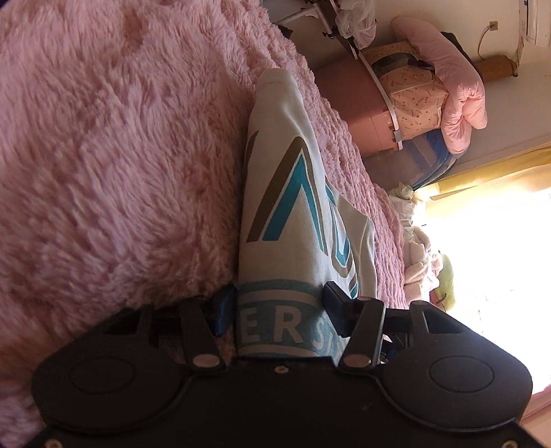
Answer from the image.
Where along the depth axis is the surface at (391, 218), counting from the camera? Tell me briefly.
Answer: Looks like 120.6 centimetres.
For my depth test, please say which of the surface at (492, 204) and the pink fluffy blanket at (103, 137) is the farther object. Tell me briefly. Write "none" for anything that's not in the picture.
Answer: It's the surface at (492, 204).
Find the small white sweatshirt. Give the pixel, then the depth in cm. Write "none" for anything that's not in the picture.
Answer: (293, 214), 13.8 centimetres
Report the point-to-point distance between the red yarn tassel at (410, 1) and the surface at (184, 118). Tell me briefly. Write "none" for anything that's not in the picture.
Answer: none
